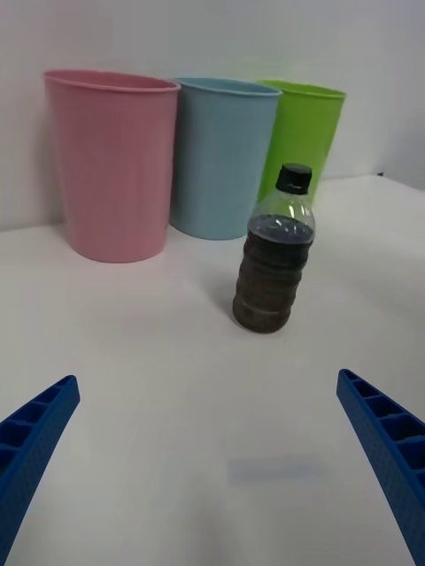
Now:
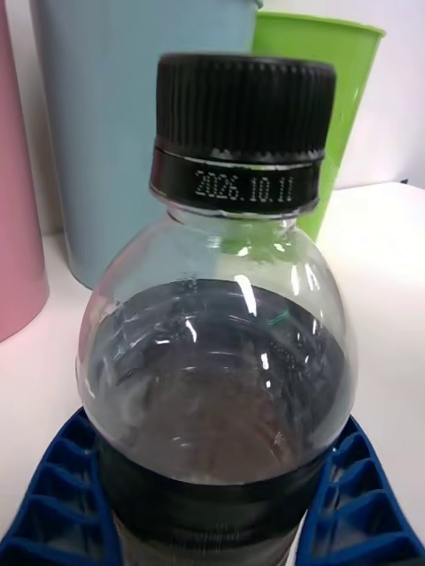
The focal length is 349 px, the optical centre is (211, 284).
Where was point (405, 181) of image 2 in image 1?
[381, 174]
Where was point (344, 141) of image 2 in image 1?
[326, 154]
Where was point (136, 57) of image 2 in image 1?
[228, 124]
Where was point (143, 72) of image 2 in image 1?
[230, 131]
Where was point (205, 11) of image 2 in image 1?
[259, 105]
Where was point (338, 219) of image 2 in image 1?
[326, 201]
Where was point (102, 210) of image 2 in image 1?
[201, 192]
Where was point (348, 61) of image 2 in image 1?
[326, 112]
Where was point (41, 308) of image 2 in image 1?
[167, 242]
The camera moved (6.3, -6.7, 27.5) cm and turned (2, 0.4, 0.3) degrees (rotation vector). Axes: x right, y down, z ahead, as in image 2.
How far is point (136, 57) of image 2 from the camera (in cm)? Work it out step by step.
Match in image 1: (228, 124)
Lens distortion: small
Without the rotation = (228, 124) rotated by (-2, -0.4, -0.3) degrees = (225, 138)
Shift in x = 225 - 136 = 89 px
Pixels from centre = 225 - 211 = 14 px
Depth = (focal length * move right - pixels from centre * move ahead) / shift = (349 * 6.3 - 14 * 27.5) / 89 = (2198.7 - 385) / 89 = 1813.7 / 89 = 20.4 cm
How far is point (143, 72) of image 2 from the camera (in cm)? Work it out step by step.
Match in image 1: (230, 131)
Lens distortion: small
Without the rotation = (230, 131) rotated by (-2, -0.4, -0.3) degrees = (227, 145)
Shift in x = 227 - 143 = 84 px
Pixels from centre = 227 - 211 = 16 px
Depth = (focal length * move right - pixels from centre * move ahead) / shift = (349 * 6.3 - 16 * 27.5) / 84 = (2198.7 - 440) / 84 = 1758.7 / 84 = 20.9 cm
